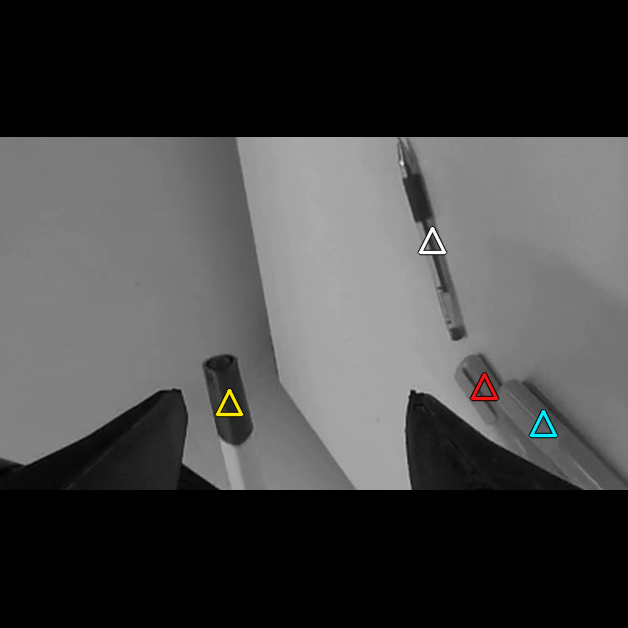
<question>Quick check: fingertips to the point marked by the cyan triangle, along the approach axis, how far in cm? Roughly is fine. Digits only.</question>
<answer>10</answer>
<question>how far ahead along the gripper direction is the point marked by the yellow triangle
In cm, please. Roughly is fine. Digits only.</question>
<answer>3</answer>
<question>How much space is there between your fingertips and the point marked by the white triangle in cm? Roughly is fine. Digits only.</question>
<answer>27</answer>
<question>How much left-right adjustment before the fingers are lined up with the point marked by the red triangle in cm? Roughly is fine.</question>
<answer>right by 11</answer>
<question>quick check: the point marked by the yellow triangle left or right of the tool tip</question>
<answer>left</answer>
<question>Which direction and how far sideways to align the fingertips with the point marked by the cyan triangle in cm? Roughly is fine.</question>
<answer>right by 14</answer>
